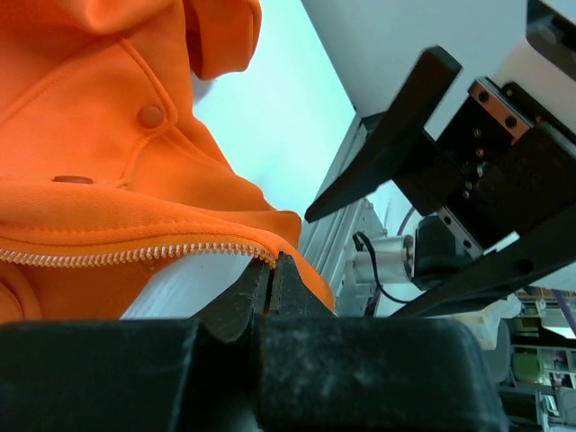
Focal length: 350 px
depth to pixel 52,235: 12 cm.
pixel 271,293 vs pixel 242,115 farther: Pixel 242,115.
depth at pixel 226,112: 36 cm.
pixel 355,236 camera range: 50 cm.
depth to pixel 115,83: 22 cm.
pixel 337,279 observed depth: 46 cm.
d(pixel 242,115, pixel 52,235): 28 cm.
